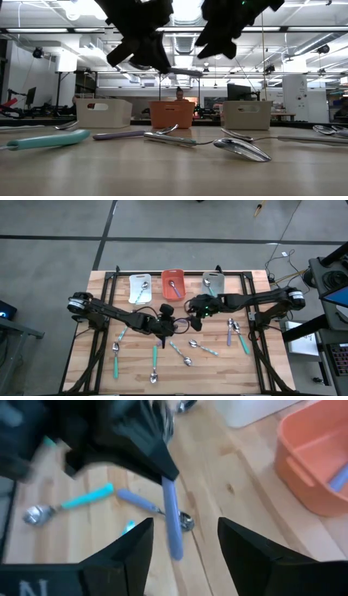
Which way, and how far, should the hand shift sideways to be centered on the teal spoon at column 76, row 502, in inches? Something like 7.9 inches to the left.
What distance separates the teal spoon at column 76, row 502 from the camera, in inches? It's roughly 13.5 inches from the lens.
